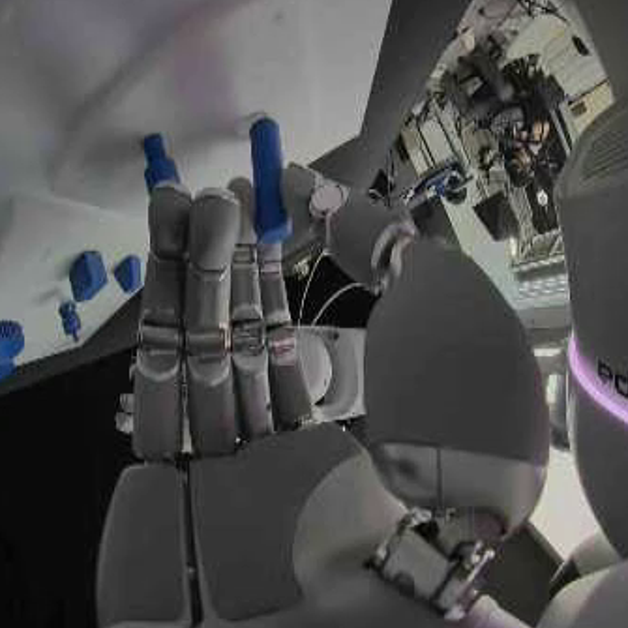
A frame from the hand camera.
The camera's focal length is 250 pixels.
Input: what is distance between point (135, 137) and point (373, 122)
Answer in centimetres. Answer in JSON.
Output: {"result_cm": 19.4}
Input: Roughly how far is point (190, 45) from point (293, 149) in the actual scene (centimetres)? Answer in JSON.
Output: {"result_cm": 11.4}
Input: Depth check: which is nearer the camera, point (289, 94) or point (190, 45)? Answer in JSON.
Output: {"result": "point (190, 45)"}
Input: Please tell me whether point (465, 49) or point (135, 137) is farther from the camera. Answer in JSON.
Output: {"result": "point (465, 49)"}
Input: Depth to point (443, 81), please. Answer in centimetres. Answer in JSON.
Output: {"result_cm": 151.5}
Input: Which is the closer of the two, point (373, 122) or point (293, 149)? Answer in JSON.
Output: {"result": "point (293, 149)"}
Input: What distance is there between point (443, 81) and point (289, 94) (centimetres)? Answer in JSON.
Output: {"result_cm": 226.7}
